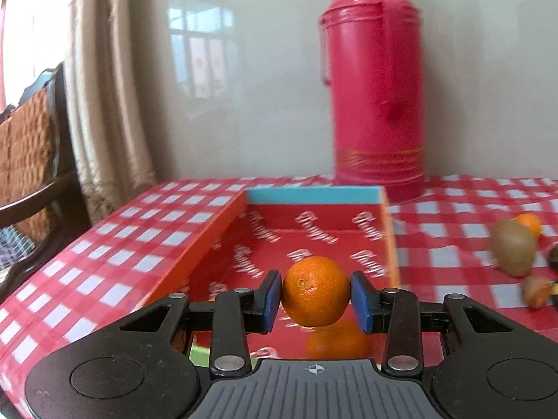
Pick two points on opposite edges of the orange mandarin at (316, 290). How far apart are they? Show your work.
Actual size ≈ 3.3 cm
Endpoints: (316, 256), (316, 327)
Size in the image = 327 - 256 = 71 px
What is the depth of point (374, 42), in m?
0.330
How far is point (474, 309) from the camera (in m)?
0.082
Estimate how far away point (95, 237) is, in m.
0.382
